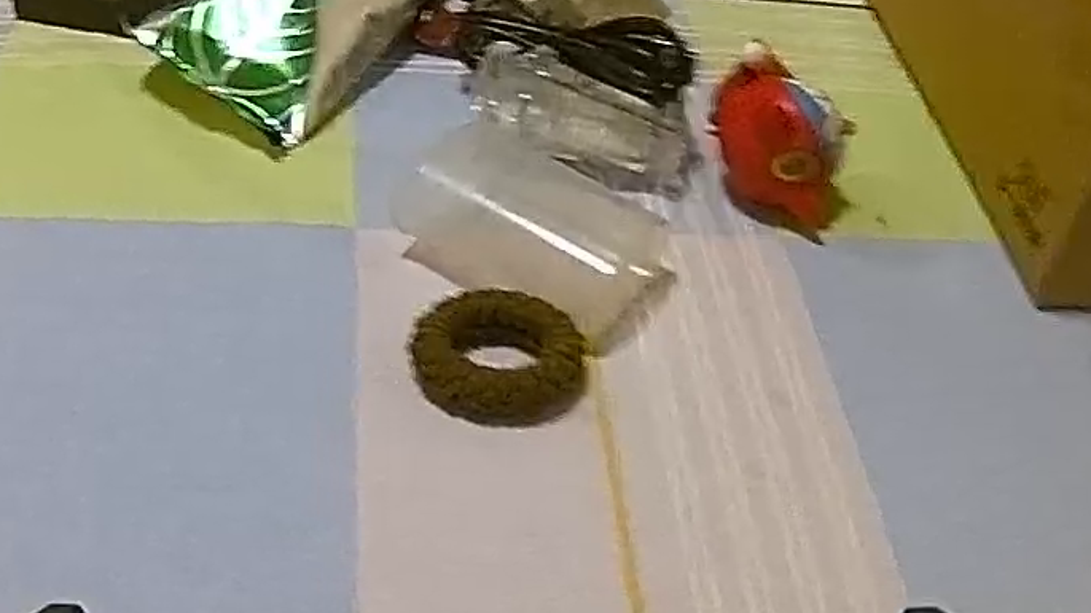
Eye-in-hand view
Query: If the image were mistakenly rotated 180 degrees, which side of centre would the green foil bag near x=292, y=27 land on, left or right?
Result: Right
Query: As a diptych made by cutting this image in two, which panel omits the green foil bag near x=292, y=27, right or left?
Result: Right
